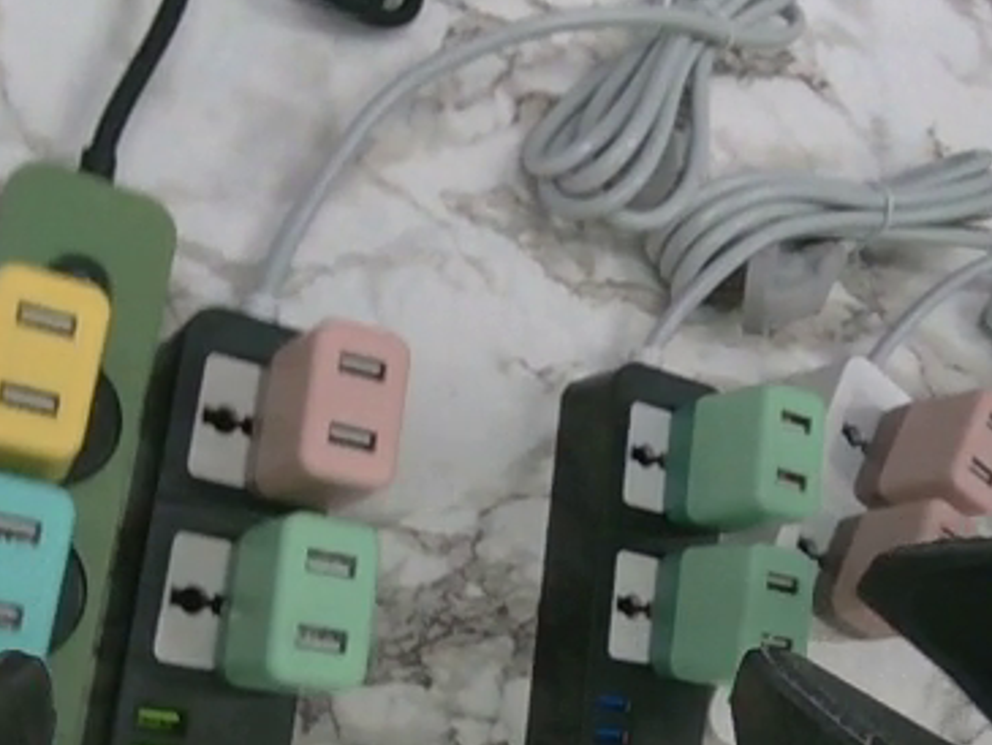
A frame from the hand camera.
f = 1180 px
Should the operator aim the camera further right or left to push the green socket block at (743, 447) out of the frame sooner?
Left.

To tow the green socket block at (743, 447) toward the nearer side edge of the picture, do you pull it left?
No.

